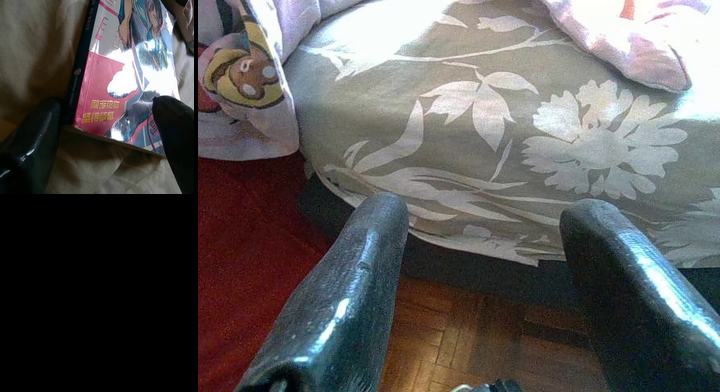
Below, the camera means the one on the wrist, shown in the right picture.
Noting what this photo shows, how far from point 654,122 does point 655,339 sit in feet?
0.676

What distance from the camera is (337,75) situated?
11.09 inches

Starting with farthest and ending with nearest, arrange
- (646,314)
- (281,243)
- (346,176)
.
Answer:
(281,243)
(346,176)
(646,314)

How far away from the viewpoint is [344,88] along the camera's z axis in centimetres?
28.1

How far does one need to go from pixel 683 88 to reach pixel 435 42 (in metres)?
0.186

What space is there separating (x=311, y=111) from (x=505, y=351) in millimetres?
468

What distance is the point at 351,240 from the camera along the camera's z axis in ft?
0.228

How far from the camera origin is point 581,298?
3.53 inches

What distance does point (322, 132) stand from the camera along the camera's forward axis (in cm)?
30.9

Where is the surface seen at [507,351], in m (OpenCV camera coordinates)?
(0.078, 0.259, 0.544)

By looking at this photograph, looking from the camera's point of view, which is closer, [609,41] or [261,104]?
[609,41]

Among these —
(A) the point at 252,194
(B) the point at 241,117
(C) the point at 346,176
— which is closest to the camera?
(B) the point at 241,117

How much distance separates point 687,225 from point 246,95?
365 mm

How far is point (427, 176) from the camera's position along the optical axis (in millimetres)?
312

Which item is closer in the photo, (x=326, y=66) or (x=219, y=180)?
(x=326, y=66)

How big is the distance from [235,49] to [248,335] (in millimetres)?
389

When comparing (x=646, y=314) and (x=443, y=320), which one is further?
(x=443, y=320)

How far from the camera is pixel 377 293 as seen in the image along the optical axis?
0.217 feet

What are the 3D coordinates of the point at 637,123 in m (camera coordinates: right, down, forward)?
(0.122, -0.051, 0.226)

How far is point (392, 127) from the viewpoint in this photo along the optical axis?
28.0cm

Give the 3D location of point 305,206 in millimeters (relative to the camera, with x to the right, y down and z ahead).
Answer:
(-211, 15, 446)

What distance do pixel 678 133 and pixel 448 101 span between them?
166 mm

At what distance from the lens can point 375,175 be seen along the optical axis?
0.329 meters
